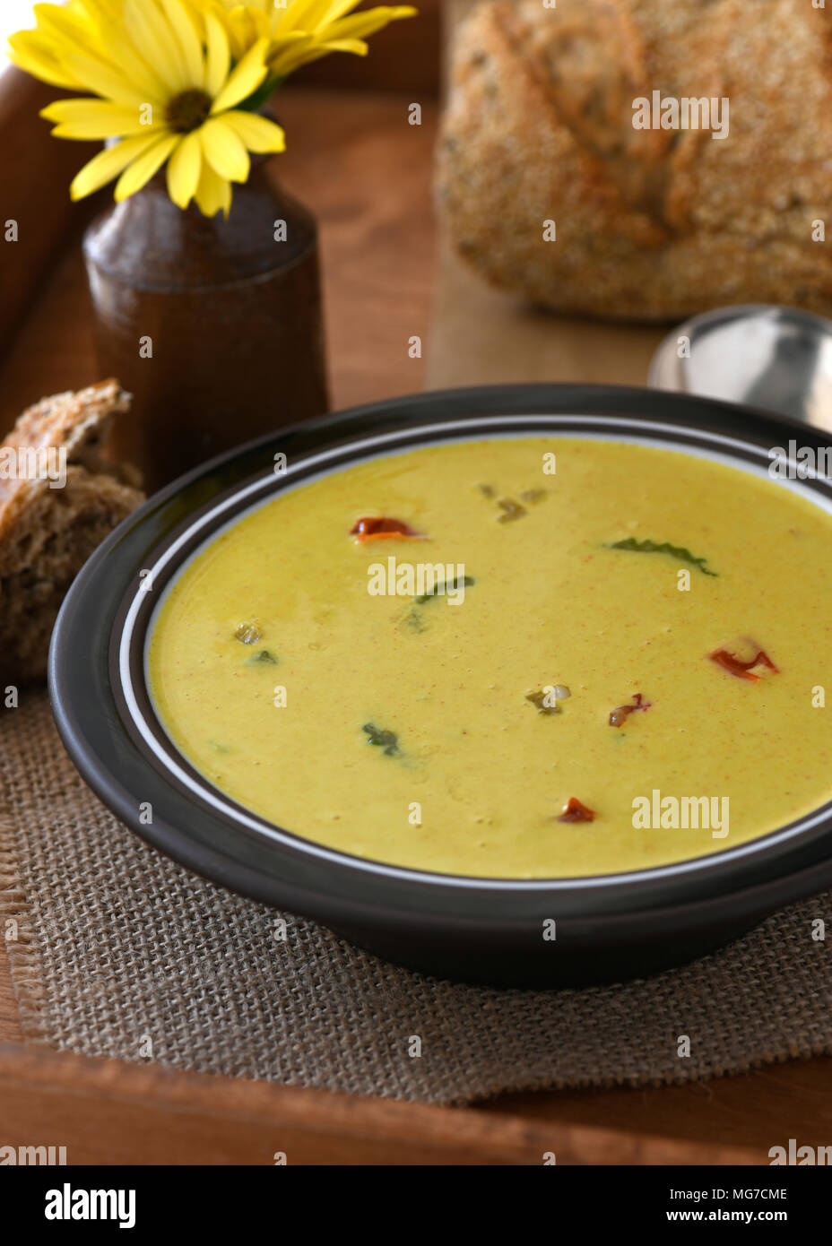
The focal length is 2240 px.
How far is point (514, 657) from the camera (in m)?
0.501
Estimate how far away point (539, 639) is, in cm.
50.6
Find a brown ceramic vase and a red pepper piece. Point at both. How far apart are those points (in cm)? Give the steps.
Brown ceramic vase: pixel (205, 322), depth: about 59.9 cm
Red pepper piece: pixel (380, 529), depth: about 54.5 cm
Difference in the image plane: about 7.5 cm
Depth difference = 59.9 - 54.5 = 5.4 cm
Straight-line distance = sqrt(difference in the image plane^2 + depth difference^2) = sqrt(7.5^2 + 5.4^2) = 9.2 cm
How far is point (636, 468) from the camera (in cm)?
56.4
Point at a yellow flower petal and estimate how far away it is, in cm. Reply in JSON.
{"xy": [95, 118], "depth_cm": 57.1}
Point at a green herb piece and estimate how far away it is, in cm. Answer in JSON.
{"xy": [663, 549], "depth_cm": 53.3}
